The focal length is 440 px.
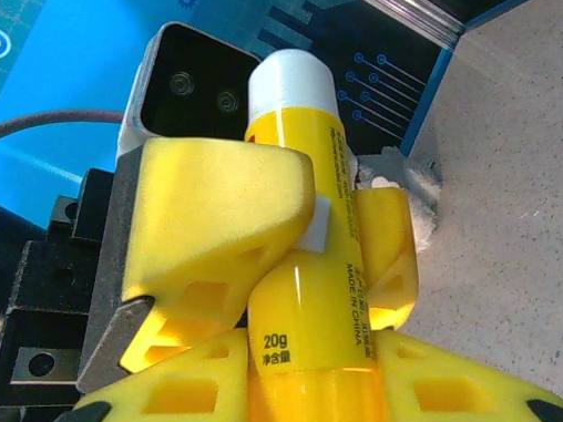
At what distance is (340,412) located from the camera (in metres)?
0.070

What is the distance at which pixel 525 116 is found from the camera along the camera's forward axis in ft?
1.488

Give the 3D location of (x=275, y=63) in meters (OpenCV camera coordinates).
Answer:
(-0.001, -0.035, 0.103)

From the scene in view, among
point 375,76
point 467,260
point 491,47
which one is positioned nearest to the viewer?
point 467,260

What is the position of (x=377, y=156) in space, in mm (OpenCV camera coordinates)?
(126, -72, 564)

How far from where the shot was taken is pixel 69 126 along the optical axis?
65.5 cm

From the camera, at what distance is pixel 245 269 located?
0.080 meters

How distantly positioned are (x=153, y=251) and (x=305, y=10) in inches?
28.85

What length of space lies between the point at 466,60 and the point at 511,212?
1.084ft

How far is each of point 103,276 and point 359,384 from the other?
0.056 metres

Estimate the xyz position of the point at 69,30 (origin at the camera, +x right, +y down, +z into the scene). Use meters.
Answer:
(-0.316, -0.270, 0.653)

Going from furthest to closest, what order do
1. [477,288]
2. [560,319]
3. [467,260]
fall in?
1. [467,260]
2. [477,288]
3. [560,319]

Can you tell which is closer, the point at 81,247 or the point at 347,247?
the point at 347,247

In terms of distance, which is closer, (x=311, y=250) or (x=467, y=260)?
(x=311, y=250)

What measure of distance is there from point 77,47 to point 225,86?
1.979 ft

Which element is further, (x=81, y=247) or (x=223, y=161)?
(x=81, y=247)

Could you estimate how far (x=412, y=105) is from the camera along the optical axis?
0.770 meters

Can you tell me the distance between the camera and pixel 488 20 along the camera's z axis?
65.2cm

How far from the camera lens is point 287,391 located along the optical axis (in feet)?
0.238

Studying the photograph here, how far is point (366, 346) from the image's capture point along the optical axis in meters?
0.077

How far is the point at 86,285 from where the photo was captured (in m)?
0.127

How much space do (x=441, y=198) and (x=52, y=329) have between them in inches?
19.93

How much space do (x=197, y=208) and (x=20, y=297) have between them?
70mm
